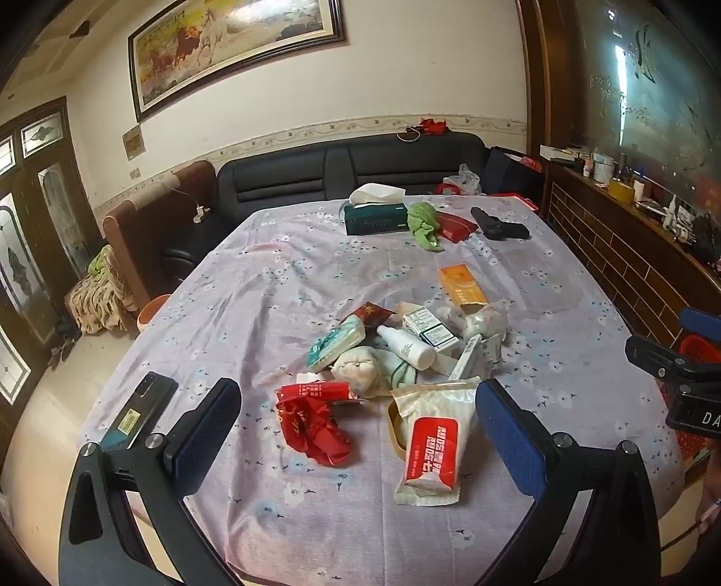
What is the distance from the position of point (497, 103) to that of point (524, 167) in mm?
638

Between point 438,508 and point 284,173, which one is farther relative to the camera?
point 284,173

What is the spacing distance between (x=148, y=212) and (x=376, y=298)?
1573mm

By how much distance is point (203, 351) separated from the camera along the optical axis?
37.8 centimetres

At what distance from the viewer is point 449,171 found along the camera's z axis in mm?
1407

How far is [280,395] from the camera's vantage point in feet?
0.850

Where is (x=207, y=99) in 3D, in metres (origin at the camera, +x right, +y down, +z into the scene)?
(-1.155, -1.521, 1.458)

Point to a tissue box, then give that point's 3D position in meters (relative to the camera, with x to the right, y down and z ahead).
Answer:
(376, 217), at (0.037, -0.183, 0.593)

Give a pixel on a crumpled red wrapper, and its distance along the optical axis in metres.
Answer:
(312,420), 0.244 metres

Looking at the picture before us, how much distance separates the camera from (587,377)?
0.852 ft

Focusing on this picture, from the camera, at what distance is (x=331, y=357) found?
0.303 meters

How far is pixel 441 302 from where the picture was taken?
415 mm

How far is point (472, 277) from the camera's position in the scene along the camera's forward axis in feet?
1.366

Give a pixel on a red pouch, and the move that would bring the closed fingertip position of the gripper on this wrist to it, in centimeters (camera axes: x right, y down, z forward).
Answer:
(456, 225), offset (21.6, -20.0, 44.6)

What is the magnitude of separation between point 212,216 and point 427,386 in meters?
1.921

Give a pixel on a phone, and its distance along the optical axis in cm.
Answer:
(134, 413), 27.0 cm

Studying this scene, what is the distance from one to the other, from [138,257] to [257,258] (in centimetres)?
122.4

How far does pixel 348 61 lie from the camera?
1290 mm

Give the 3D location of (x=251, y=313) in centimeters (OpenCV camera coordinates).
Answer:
(-18.0, 2.2, 43.9)

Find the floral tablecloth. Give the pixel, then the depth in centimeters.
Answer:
[289, 288], 48.6 centimeters

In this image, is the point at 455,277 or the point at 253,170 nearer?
the point at 455,277

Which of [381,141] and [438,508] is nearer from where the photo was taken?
[438,508]

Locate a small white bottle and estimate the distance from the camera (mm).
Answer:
(405,347), 308 mm
